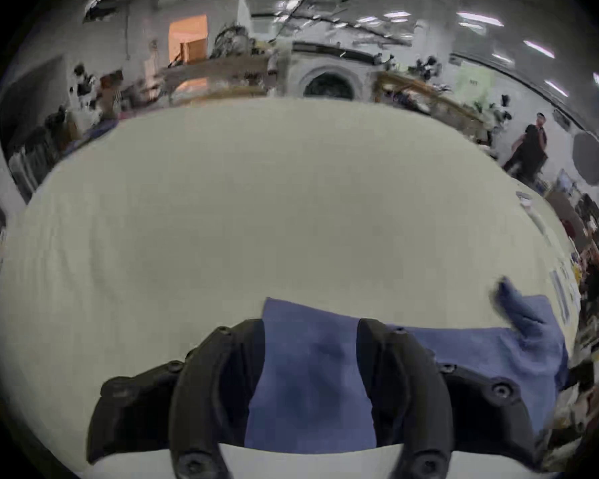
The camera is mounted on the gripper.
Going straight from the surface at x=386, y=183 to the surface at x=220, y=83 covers 178.1 centimetres.
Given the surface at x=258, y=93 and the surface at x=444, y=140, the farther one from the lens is the surface at x=258, y=93.
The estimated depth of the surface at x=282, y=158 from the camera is 30.1 centimetres.
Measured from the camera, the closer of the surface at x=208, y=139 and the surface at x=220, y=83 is the surface at x=208, y=139.
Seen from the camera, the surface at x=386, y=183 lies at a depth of 29.5 centimetres.
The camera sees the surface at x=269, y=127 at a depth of 37.2 centimetres.
